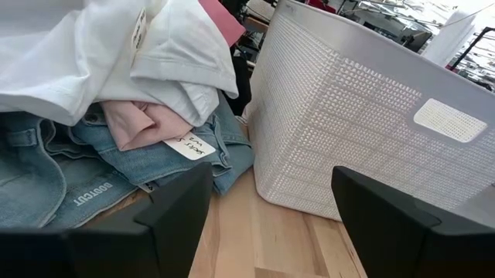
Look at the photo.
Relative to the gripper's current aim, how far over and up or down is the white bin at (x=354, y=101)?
right 0.092 m and up 0.006 m

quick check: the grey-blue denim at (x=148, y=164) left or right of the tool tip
left

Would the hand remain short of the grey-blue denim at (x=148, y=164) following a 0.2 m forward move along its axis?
no

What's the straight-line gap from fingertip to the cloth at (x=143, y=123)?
0.165 m

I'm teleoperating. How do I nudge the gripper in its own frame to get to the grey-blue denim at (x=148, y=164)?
left 0.107 m, down 0.055 m and forward 0.127 m

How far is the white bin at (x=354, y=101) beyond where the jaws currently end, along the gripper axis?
0.139 m

